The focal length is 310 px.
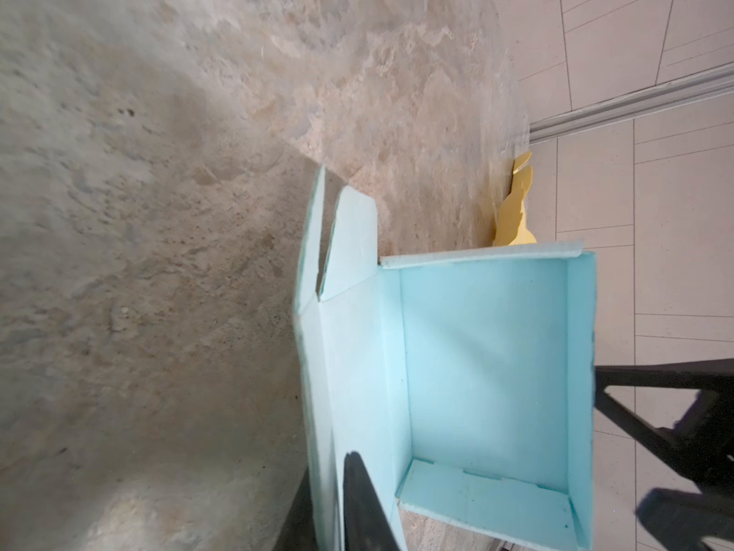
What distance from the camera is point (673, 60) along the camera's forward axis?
23.98 inches

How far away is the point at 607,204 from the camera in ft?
2.259

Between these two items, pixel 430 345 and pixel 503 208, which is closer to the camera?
pixel 430 345

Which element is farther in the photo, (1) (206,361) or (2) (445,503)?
(2) (445,503)

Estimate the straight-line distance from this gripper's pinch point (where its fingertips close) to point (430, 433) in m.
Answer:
0.143

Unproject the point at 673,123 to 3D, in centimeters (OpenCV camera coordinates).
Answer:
(56.6, -26.3, 65.8)

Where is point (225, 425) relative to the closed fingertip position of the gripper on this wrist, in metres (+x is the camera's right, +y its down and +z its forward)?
(-0.045, -0.001, 0.022)

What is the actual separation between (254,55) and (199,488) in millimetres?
163

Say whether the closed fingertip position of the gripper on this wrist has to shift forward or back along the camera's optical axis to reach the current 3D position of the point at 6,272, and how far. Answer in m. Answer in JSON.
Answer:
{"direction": "back", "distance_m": 0.024}

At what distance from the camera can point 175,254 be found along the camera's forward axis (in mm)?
100

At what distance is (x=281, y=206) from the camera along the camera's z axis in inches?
5.50

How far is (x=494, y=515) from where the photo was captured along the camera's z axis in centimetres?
18.2

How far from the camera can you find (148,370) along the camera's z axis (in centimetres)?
9.1

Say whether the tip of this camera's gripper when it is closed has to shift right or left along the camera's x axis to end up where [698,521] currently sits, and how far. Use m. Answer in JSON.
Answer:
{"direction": "right", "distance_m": 0.126}

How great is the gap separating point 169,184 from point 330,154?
0.294ft

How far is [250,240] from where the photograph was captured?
0.125 m

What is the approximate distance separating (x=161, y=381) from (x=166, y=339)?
0.013 meters

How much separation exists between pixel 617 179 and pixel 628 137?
0.254ft

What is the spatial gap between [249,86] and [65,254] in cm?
9.2

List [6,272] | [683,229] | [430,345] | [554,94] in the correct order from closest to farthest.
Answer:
[6,272] → [430,345] → [683,229] → [554,94]

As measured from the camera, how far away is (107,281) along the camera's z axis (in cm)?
8.4

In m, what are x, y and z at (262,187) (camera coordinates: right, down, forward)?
(-0.046, -0.036, 0.132)

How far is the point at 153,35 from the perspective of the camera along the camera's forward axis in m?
0.098

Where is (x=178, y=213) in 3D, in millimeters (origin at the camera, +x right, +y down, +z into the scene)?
(-66, -20, 102)

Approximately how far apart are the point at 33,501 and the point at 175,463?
0.036 meters

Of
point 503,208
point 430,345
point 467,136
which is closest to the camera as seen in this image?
point 430,345
